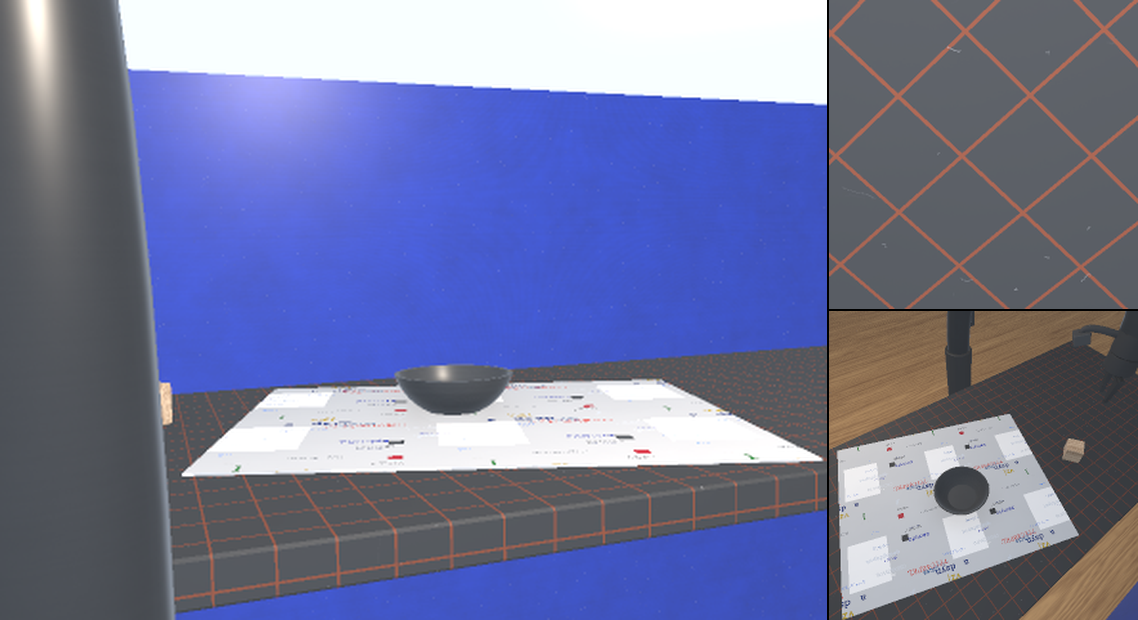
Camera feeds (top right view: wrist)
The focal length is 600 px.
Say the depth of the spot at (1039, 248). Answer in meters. I'd say 0.242 m.
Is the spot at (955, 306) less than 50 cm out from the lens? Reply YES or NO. YES.
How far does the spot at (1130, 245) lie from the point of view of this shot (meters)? Roughly 0.246 m.
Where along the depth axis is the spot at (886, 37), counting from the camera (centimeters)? The spot at (886, 37) sits about 20.1 cm away.
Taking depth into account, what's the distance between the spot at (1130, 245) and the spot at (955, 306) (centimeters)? Approximately 7.0 cm.
